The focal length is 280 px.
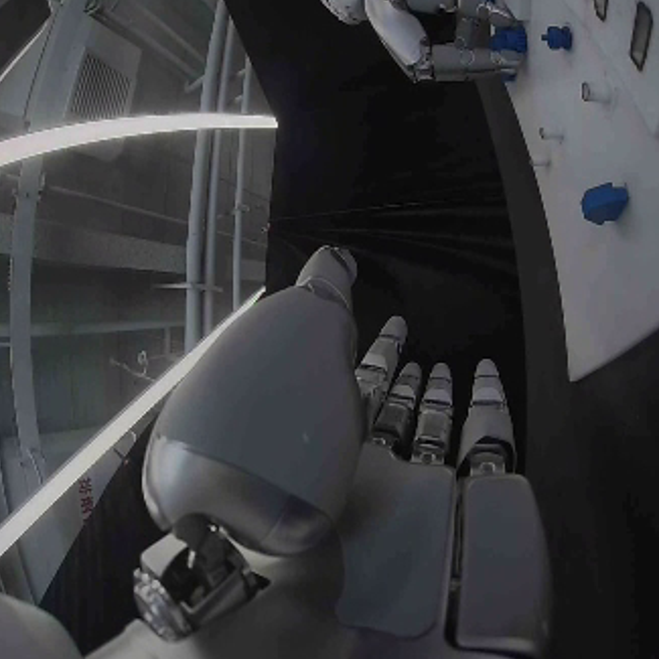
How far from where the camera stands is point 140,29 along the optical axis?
1608 millimetres

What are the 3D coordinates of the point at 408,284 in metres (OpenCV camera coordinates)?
(0.272, -0.118, 0.924)

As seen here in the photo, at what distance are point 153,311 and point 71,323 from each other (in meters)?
0.715

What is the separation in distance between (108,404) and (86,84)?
2.242 m

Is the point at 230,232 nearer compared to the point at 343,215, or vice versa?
the point at 343,215

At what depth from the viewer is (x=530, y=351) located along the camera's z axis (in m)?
0.277

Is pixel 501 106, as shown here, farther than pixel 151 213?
No

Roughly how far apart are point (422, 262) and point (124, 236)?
200.8cm

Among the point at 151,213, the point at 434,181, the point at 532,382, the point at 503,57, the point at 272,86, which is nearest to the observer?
the point at 503,57

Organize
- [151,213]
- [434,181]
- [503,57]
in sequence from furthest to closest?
1. [151,213]
2. [434,181]
3. [503,57]

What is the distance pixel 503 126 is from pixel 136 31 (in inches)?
122.98

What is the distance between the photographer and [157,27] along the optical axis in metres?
1.722

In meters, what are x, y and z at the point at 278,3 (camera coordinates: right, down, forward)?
(-0.235, -1.281, 0.950)

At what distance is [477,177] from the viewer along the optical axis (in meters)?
0.919

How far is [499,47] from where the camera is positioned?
0.596ft

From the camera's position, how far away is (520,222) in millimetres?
293

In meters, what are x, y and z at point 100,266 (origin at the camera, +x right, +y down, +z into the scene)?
(-1.639, -0.304, 1.536)

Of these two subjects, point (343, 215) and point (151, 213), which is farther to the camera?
point (151, 213)

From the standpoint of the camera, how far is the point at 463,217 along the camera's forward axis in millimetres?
941

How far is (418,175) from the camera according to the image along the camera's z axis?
1.043m

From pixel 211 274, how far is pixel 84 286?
107.4 cm

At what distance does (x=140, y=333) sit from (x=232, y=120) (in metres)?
1.643

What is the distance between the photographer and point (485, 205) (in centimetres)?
91.3
